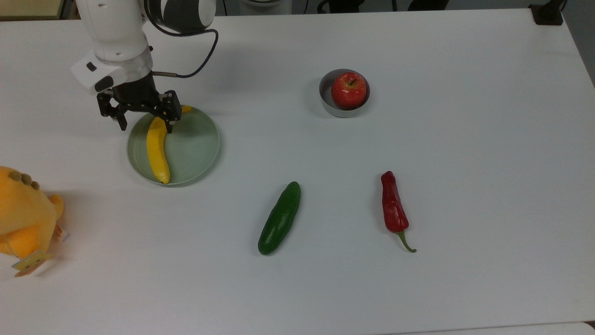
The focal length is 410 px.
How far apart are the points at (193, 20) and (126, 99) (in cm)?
20.1
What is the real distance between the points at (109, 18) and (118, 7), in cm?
2.2
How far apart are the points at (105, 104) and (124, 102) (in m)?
0.037
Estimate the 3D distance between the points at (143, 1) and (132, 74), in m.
0.119
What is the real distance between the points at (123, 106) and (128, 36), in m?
0.190
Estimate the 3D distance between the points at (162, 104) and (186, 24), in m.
0.210
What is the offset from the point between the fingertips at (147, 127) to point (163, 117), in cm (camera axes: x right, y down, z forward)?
4.7, -1.5, -4.4
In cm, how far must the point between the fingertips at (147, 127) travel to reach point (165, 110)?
6.8
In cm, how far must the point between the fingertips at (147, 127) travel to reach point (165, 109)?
6.9
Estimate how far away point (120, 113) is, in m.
0.817
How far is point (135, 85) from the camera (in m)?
0.725
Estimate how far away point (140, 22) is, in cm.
65.1
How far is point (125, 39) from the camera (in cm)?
64.2
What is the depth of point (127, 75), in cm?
69.3
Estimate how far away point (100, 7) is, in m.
0.590
